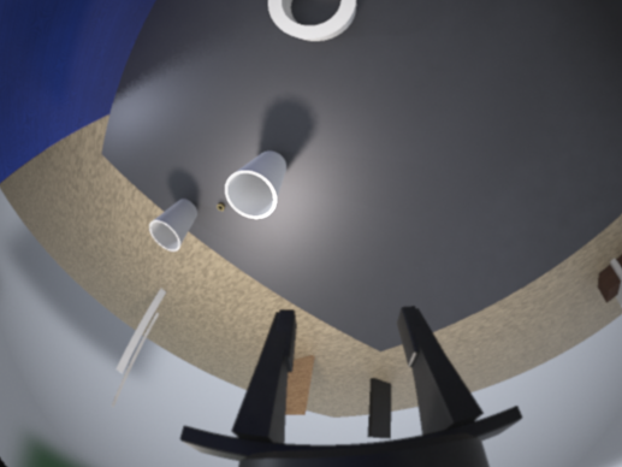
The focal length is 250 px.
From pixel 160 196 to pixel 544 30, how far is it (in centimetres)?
83.0

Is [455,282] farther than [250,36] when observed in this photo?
Yes

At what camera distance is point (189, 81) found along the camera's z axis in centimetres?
34.7

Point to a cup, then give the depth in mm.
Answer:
(253, 188), 414 mm

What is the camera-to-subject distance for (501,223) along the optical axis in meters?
0.41

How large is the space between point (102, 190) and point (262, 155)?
1827mm

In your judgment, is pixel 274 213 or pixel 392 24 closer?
pixel 392 24

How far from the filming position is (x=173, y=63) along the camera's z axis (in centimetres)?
32.6

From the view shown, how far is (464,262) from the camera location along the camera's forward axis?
1.633 feet

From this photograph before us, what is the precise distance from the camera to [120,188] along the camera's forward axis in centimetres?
138.1

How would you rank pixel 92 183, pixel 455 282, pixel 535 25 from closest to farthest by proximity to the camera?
pixel 535 25, pixel 455 282, pixel 92 183

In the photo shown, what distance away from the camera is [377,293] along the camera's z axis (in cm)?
60.5

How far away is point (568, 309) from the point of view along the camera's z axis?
1459mm

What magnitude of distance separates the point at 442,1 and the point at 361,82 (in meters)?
0.18

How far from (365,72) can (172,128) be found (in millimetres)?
362

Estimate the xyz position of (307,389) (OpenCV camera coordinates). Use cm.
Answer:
(-5.9, 146.2, 207.3)

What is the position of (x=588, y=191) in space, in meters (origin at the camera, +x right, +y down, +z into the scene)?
(0.616, -0.082, 0.309)

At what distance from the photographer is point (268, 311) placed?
75.44 inches
